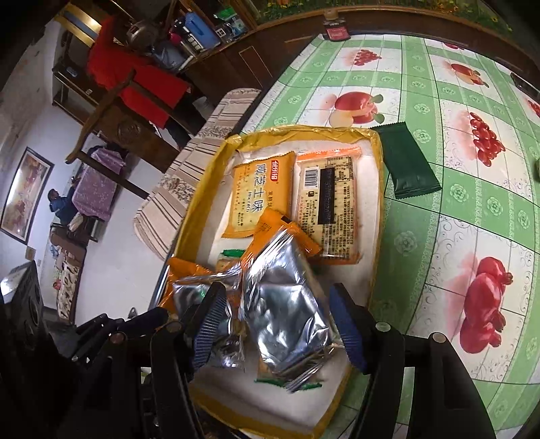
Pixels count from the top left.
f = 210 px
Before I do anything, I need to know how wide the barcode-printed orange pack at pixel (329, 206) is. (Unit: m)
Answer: 0.056 m.
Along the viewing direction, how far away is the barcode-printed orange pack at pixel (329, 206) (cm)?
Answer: 18.0 cm.
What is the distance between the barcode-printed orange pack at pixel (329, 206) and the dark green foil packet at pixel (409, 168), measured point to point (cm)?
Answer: 9.7 cm.
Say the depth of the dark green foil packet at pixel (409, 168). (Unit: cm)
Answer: 17.1 cm.
